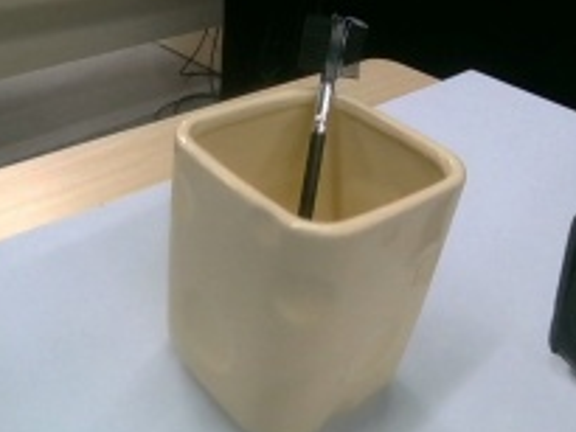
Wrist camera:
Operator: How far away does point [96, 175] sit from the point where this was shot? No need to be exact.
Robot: Around 41 centimeters.
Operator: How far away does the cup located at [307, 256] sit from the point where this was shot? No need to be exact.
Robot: Around 18 centimeters.
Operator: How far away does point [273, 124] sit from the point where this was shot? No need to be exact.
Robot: Around 24 centimeters.
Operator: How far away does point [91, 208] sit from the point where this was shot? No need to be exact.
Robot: Around 38 centimeters.
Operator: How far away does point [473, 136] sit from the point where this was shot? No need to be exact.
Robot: Around 48 centimeters.
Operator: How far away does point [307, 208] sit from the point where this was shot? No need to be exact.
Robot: Around 25 centimeters.
